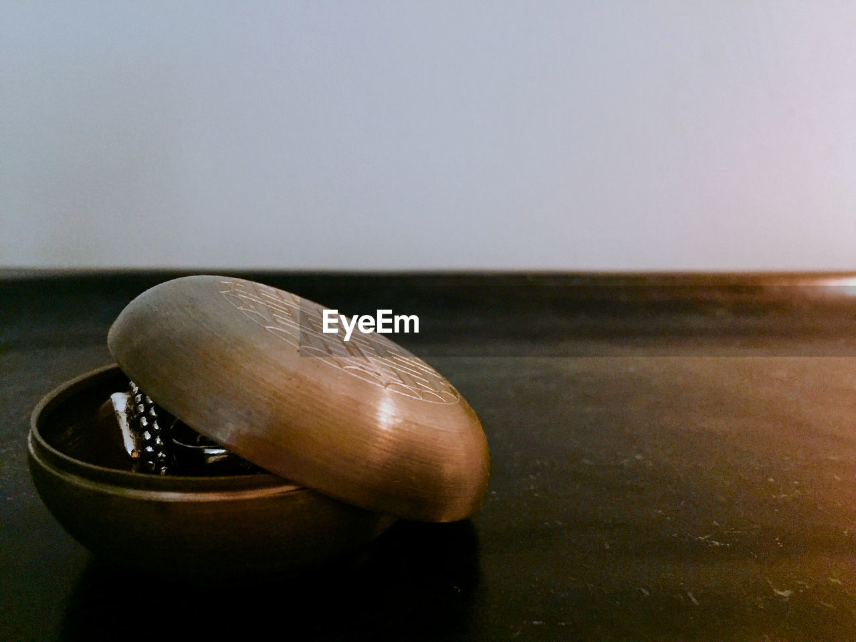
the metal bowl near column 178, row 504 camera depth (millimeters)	199
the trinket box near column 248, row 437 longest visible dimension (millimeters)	106
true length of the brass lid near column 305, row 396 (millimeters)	94
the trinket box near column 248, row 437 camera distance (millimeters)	202
